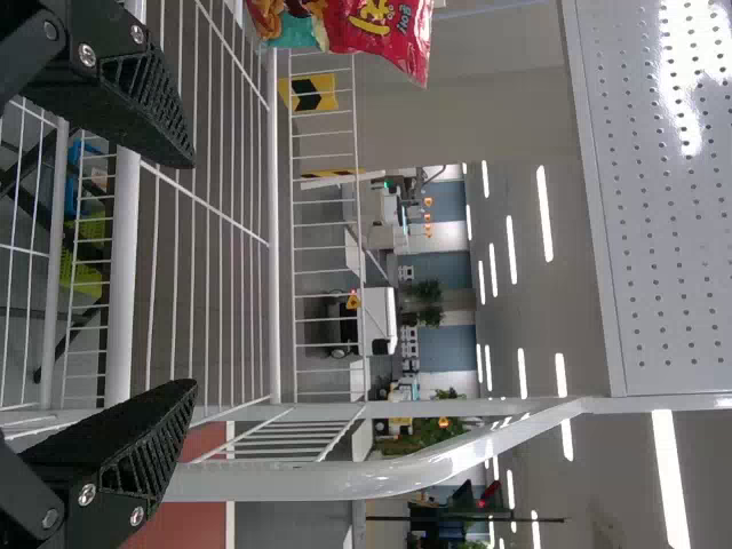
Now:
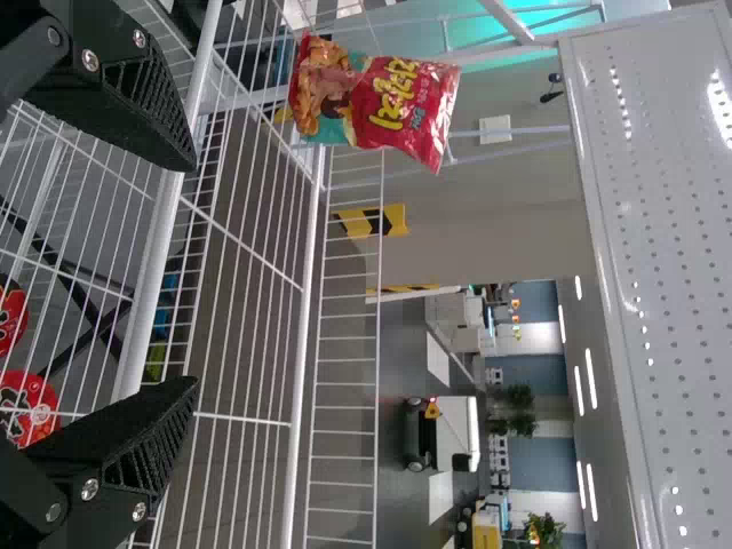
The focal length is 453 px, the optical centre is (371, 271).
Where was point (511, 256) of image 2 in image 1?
[440, 137]
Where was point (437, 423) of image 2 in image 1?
[358, 313]
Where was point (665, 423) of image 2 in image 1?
[628, 214]
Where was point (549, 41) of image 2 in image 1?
out of view
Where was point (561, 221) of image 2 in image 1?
[491, 98]
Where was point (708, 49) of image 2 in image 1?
out of view
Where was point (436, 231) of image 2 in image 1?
[368, 106]
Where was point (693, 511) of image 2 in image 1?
[645, 282]
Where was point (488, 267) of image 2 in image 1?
[417, 149]
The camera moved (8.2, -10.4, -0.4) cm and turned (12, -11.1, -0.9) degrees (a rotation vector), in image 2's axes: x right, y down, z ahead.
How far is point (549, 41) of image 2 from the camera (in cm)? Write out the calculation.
In image 1: out of view, so can't triangulate
Depth by eye: about 60.5 cm
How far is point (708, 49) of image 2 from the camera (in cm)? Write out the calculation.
In image 1: out of view, so can't triangulate
Depth by eye: about 53.5 cm
